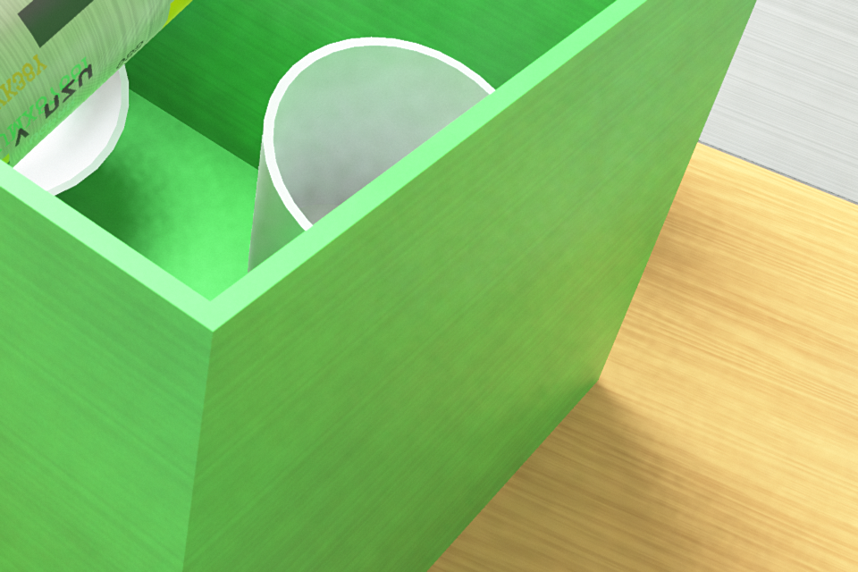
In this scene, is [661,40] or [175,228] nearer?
[661,40]

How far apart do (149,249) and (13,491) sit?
0.258 metres

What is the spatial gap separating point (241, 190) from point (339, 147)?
116mm

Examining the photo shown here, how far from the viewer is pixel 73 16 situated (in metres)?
0.372

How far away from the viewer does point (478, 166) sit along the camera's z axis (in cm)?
29.1

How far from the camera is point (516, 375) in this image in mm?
423

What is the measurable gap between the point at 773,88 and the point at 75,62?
188.4cm

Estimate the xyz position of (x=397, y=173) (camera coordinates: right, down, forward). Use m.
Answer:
(-0.006, -0.021, 0.263)

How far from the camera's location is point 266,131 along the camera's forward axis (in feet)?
1.352

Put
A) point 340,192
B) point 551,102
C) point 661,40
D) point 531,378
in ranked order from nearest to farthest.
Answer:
point 551,102
point 661,40
point 531,378
point 340,192

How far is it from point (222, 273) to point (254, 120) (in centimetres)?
7.5

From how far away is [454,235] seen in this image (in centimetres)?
30.2

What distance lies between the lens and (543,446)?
0.517m

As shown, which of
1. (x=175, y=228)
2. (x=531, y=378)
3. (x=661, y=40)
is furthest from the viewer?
(x=175, y=228)

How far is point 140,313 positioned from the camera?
23.4cm

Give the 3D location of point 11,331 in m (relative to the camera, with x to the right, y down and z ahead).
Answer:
(-0.080, 0.009, 0.262)

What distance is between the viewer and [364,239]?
0.259 m

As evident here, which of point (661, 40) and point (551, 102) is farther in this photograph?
point (661, 40)

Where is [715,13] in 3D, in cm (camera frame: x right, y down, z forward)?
(8.2, -7.8, 39.3)

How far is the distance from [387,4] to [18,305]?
280mm

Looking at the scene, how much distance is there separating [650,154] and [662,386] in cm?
16.0

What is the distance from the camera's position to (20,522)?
0.302 m
